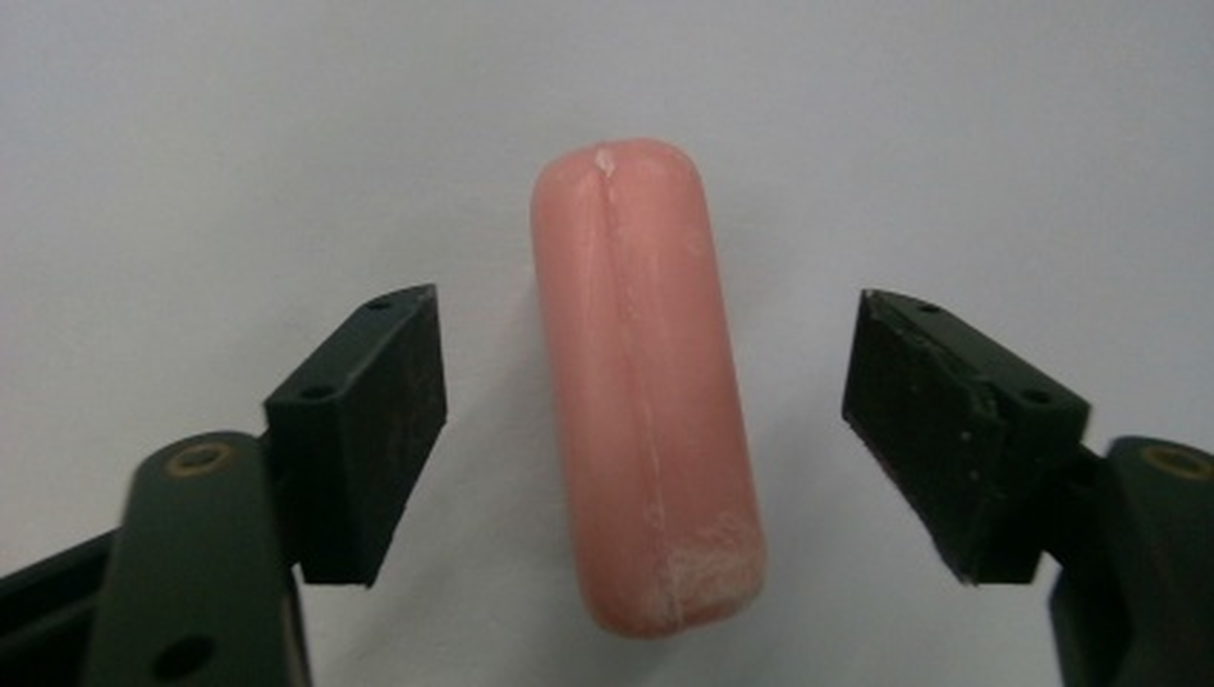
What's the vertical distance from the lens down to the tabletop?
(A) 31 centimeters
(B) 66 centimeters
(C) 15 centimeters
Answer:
C
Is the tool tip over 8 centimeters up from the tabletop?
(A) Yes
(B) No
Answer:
B
